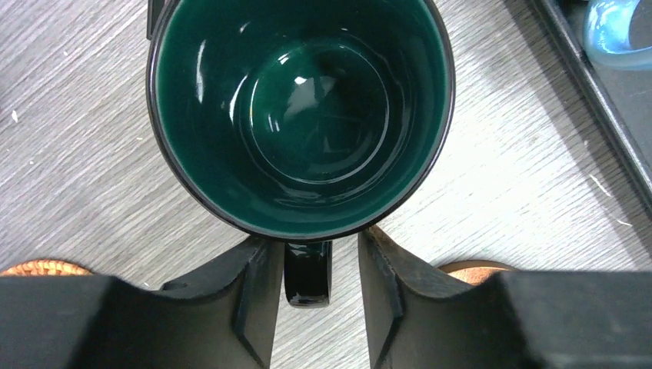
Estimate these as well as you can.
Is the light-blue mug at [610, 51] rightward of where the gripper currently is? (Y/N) Y.
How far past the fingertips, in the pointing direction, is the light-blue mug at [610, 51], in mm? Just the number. 52
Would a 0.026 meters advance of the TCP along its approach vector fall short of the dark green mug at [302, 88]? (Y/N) Y.
